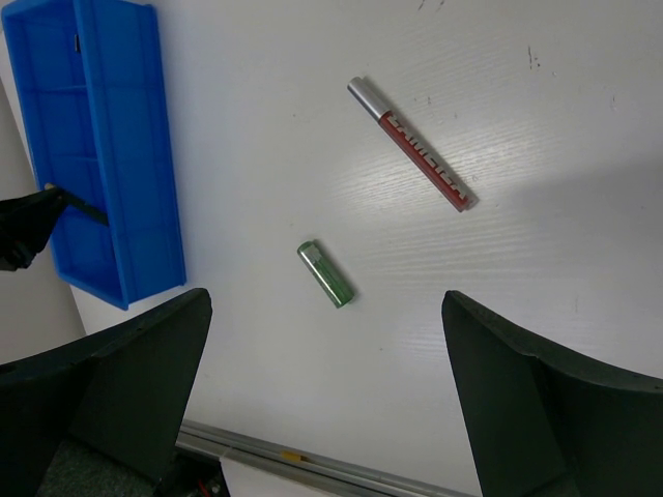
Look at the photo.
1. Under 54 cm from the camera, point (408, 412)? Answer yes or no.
Yes
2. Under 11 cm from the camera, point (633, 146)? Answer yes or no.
No
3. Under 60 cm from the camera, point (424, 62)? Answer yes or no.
Yes
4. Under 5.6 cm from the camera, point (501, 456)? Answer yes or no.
No
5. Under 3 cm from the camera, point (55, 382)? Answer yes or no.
No
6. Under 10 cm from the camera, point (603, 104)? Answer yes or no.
No
